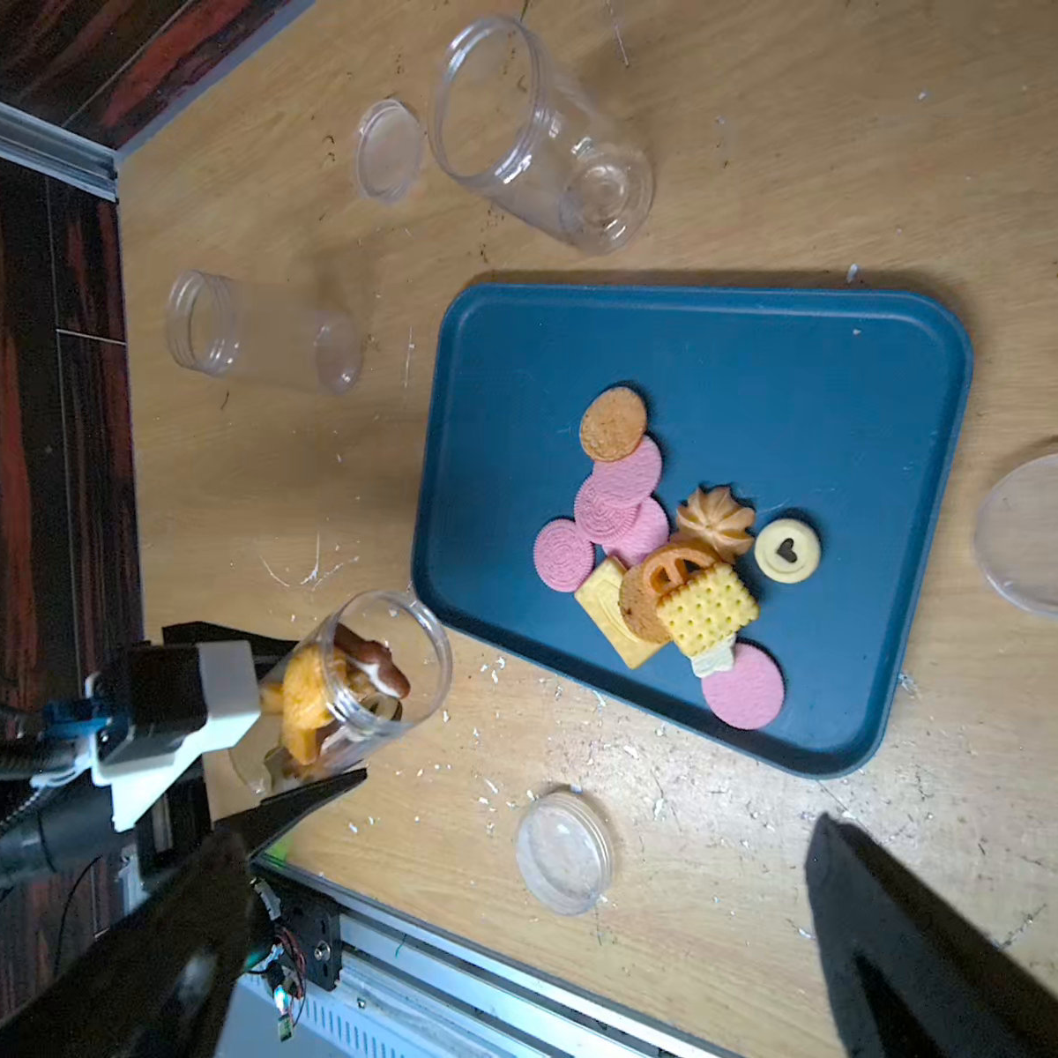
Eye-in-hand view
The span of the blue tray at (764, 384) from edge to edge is 30.7 cm.
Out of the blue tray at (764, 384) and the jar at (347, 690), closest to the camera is the jar.
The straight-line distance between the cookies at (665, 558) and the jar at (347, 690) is 17.1 cm.
